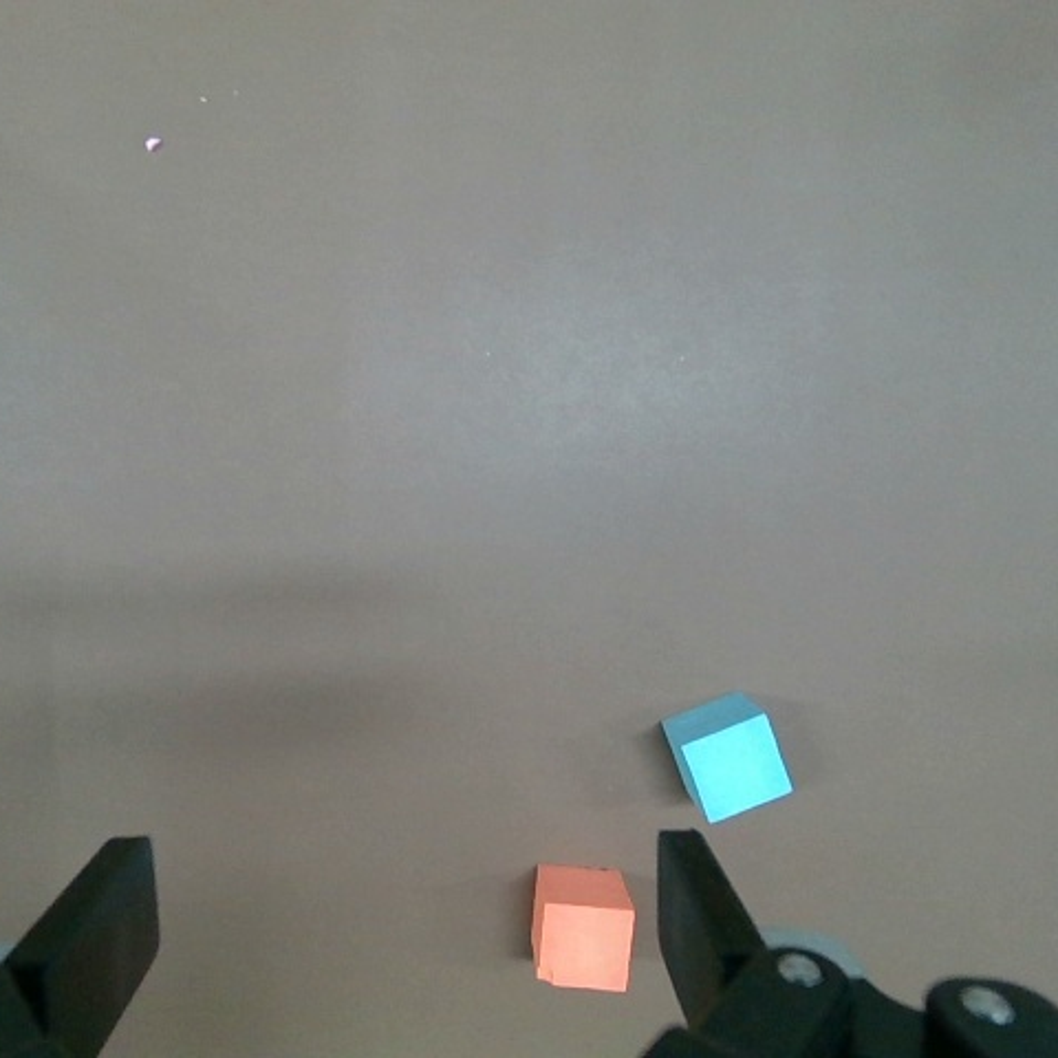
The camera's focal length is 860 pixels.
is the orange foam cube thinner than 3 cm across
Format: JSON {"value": false}
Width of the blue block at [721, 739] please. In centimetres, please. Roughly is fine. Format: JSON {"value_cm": 7}
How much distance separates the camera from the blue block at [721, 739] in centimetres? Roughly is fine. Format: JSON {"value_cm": 57}
